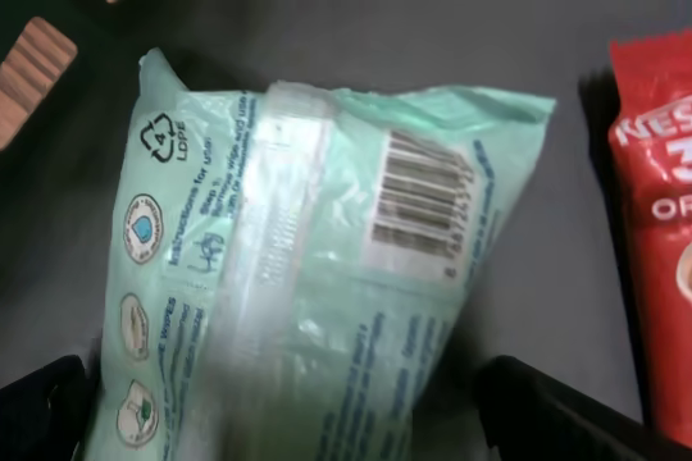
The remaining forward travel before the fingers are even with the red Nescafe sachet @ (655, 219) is 0.010 m.
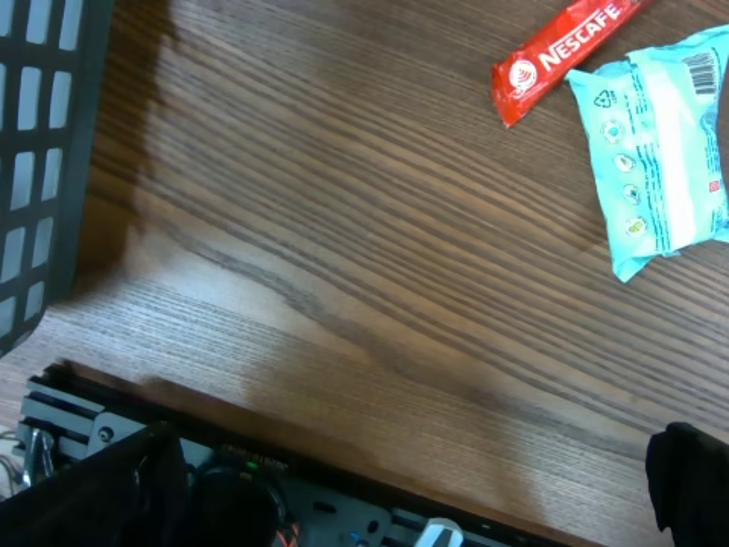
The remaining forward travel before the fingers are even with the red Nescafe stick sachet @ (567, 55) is 0.220 m.
